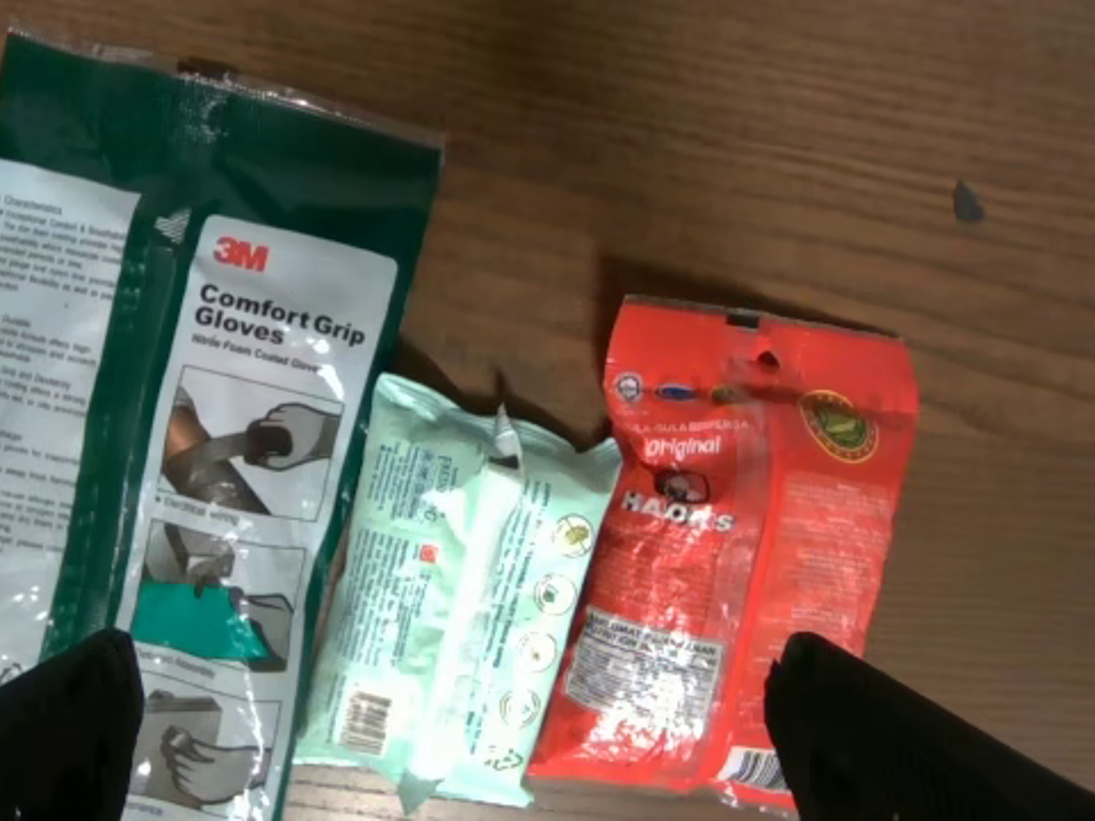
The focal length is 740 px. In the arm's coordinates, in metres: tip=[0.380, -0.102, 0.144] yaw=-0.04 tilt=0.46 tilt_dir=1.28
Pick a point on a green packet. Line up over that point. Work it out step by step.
Green packet: pixel (482, 498)
Going straight down, the gripper lands at: (394, 518)
Gap right in the image ≈ 0.026 m
Gap up in the image ≈ 0.006 m
Image right, in the arm's axes = (cos(yaw), sin(yaw)) = (cos(-0.04), sin(-0.04)) = (0.999, -0.040)
Image up, in the arm's axes = (-sin(yaw), cos(yaw)) = (0.040, 0.999)
Move = gap right × image right + gap up × image up = 0.026 × (0.999, -0.040) + 0.006 × (0.040, 0.999) = (0.026, 0.005) m
Target = tip + move = (0.380, -0.102) + (0.026, 0.005) = (0.406, -0.097) m
Length of the move = √(0.026² + 0.005²) = 0.026 m
Lined up before moving (within 0.02 m)? 0.026 ≥ 0.02, so no
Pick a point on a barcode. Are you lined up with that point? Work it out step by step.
Barcode: pixel (366, 717)
Going straight down, the gripper lands at: (394, 518)
Gap right in the image ≈ -0.009 m
Gap up in the image ≈ -0.062 m
Image right, in the arm's axes = (cos(yaw), sin(yaw)) = (cos(-0.04), sin(-0.04)) = (0.999, -0.040)
Image up, in the arm's axes = (-sin(yaw), cos(yaw)) = (0.040, 0.999)
Move = gap right × image right + gap up × image up = -0.009 × (0.999, -0.040) + (-0.062) × (0.040, 0.999) = (-0.011, -0.062) m
Target = tip + move = (0.380, -0.102) + (-0.011, -0.062) = (0.369, -0.164) m
Length of the move = √((-0.011)² + (-0.062)²) = 0.063 m
Lined up (within 0.02 m)? 0.063 ≥ 0.02, so no
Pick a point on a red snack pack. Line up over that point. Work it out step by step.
Red snack pack: pixel (760, 402)
Going straight down, the gripper lands at: (394, 518)
Gap right in the image ≈ 0.114 m
Gap up in the image ≈ 0.036 m
Image right, in the arm's axes = (cos(yaw), sin(yaw)) = (cos(-0.04), sin(-0.04)) = (0.999, -0.040)
Image up, in the arm's axes = (-sin(yaw), cos(yaw)) = (0.040, 0.999)
Move = gap right × image right + gap up × image up = 0.114 × (0.999, -0.040) + 0.036 × (0.040, 0.999) = (0.115, 0.031) m
Target = tip + move = (0.380, -0.102) + (0.115, 0.031) = (0.495, -0.071) m
Length of the move = √(0.115² + 0.031²) = 0.119 m
Lined up before moving (within 0.02 m)? 0.119 ≥ 0.02, so no
